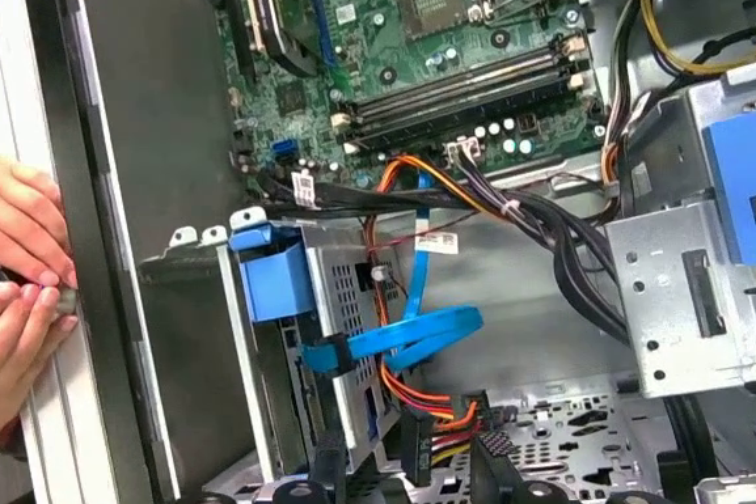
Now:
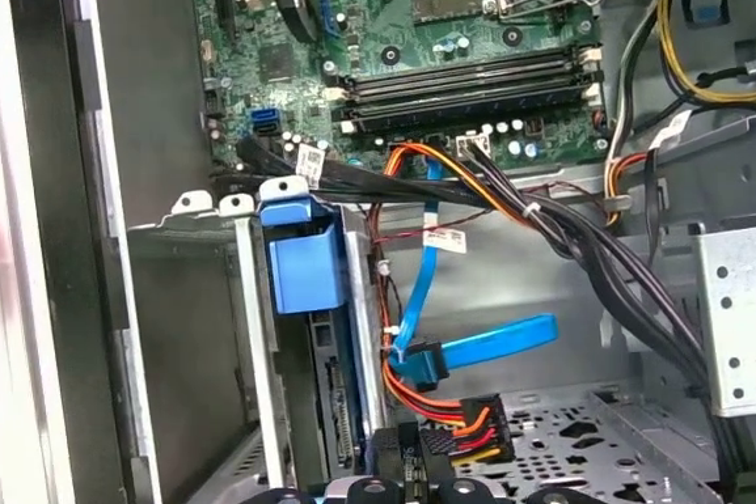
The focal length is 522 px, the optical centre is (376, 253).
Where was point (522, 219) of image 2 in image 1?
[502, 216]
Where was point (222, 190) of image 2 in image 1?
hidden
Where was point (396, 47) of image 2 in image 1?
[392, 67]
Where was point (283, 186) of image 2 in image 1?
[247, 216]
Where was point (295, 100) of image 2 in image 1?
[309, 128]
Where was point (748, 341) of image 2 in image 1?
[666, 323]
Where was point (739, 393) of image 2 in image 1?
[660, 374]
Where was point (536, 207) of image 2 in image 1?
[514, 204]
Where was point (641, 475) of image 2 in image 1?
[619, 460]
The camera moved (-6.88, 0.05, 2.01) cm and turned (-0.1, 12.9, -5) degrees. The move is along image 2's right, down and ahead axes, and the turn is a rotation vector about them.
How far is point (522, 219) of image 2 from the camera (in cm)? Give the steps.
Same point in image 1: (502, 216)
Lens distortion: small
Without the rotation = (502, 216) rotated by (0.1, -12.9, 5) degrees = (385, 222)
Shift in x = 385 − 522 = -137 px
Pixels from centre = 385 − 376 = 9 px
Depth = (focal length × move right − pixels from centre × move ahead) ÷ shift = (522 × (-6.88) − 9 × 2.01) ÷ (-137) = (-3591.36 − 18.09) ÷ (-137) = -3609.45 ÷ (-137) = 26.3 cm
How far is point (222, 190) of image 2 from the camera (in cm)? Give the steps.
Same point in image 1: hidden, so can't triangulate
Depth ≈ 31.9 cm
